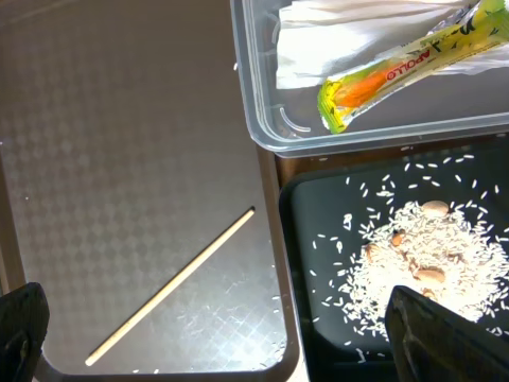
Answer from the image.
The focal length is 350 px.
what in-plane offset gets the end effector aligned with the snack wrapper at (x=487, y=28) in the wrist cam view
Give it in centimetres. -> Right by 18.0 cm; up by 7.5 cm
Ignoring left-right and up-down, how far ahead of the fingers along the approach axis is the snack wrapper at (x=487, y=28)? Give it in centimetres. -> 17.8 cm
